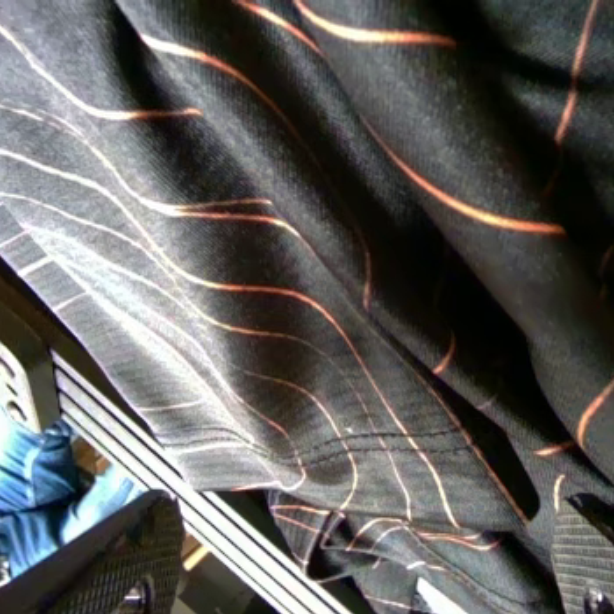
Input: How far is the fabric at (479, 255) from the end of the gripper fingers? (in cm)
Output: 5.6 cm
